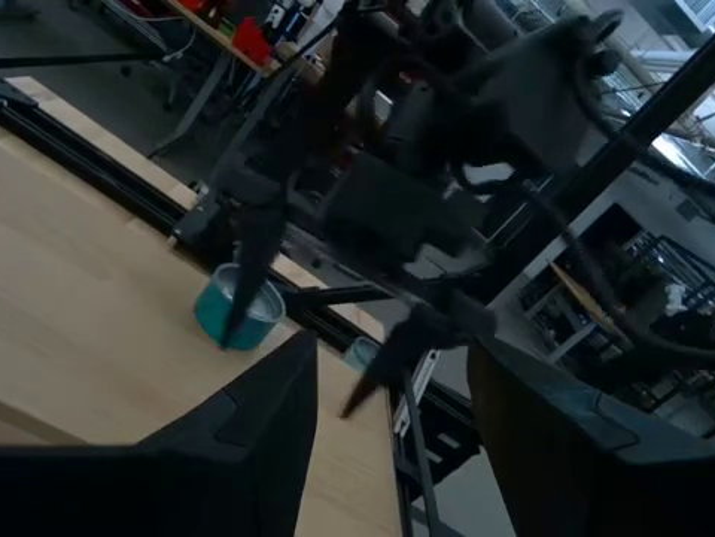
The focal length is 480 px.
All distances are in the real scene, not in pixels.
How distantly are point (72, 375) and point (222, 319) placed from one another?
11.5 cm

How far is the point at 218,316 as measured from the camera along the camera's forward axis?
1.186 ft

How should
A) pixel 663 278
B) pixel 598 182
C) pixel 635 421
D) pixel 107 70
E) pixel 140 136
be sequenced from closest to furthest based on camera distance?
pixel 635 421, pixel 598 182, pixel 140 136, pixel 107 70, pixel 663 278

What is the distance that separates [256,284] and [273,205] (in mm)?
48

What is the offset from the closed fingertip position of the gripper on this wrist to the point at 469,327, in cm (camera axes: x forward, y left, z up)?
(16.4, -5.4, -1.3)

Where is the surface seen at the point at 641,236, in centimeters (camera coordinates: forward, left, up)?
(430.1, -253.5, 28.6)

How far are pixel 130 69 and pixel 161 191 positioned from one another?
335.2 cm

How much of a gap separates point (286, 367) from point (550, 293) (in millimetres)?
4617

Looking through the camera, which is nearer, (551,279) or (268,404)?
(268,404)

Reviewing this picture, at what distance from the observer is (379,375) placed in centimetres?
28.5

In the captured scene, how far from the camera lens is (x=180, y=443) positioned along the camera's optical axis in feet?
0.187

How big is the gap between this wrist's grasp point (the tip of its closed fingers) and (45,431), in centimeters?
21.4

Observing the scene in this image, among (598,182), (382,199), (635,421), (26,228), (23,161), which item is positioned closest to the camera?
(635,421)

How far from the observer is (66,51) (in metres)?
3.159

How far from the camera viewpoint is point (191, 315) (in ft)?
1.200

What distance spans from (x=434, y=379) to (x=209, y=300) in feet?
1.804

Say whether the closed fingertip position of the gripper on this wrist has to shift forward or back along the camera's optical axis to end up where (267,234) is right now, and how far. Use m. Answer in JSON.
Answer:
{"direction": "forward", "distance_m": 0.167}

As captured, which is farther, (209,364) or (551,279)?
(551,279)

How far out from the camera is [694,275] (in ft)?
13.795

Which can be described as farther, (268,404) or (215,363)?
(215,363)

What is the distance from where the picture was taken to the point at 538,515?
7.5 centimetres

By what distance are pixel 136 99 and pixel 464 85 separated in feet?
11.517

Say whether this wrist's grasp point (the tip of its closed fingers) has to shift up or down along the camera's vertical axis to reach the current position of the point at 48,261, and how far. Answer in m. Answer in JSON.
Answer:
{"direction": "up", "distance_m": 0.025}

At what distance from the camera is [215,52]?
3366mm

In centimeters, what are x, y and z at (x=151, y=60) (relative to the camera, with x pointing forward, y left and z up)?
(357.0, 153.5, 154.5)

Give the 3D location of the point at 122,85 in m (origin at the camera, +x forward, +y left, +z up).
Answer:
(3.277, 1.604, 1.247)

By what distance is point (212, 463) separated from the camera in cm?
4.7
